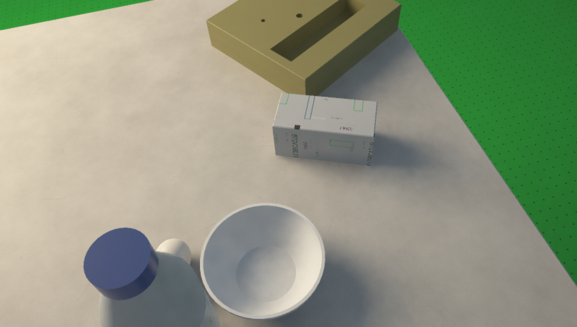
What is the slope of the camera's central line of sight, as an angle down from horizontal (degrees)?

Approx. 53 deg.

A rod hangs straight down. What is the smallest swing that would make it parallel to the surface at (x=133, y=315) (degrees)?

Approx. 23 deg.

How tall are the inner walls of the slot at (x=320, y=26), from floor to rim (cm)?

Approx. 2.0 centimetres.

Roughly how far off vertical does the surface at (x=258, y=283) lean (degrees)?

Approx. 90 deg.

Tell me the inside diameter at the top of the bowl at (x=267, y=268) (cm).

Approx. 8.9 centimetres.

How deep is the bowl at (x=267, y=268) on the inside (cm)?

Approx. 3.0 centimetres.

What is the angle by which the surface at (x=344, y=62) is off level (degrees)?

Approx. 90 deg.

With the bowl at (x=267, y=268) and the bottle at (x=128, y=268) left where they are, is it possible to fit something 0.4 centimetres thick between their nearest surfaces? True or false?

True.

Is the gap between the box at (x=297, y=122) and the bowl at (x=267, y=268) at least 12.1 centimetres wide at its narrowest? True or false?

False.

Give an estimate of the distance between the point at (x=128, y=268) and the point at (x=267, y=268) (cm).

Approx. 17.9 centimetres.

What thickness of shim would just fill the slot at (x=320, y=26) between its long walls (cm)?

Approx. 3.1 centimetres.

